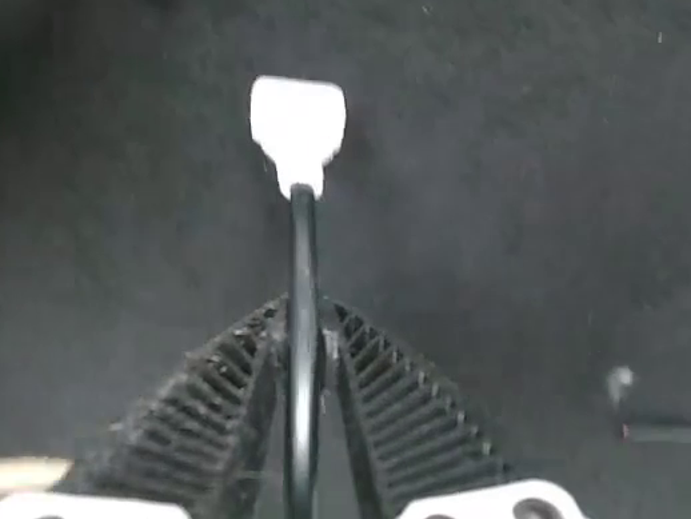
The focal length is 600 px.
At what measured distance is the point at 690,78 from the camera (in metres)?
0.188

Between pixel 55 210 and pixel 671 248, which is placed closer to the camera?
pixel 55 210

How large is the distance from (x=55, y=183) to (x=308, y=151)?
74mm

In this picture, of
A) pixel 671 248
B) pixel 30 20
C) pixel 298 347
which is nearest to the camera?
pixel 298 347

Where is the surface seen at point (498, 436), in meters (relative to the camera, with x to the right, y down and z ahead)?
(0.022, 0.026, 0.090)

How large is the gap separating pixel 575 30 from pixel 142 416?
6.29 inches

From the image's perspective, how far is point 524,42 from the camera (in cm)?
17.6

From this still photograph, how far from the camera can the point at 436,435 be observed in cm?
9.1

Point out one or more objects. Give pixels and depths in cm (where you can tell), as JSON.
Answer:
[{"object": "thin black cord", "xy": [303, 258]}, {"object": "small white two-prong plug", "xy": [298, 124], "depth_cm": 14.5}]

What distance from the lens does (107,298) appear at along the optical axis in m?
0.174

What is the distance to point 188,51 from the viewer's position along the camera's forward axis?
0.531 ft

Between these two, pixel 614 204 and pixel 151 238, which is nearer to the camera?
pixel 151 238

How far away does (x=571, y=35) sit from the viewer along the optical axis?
17.8 cm

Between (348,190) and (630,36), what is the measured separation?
9.7 centimetres

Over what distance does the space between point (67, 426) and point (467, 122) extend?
0.488 feet

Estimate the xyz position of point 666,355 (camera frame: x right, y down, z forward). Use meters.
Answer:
(0.111, 0.033, 0.212)

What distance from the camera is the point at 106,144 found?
0.539ft

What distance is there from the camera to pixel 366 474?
0.093m
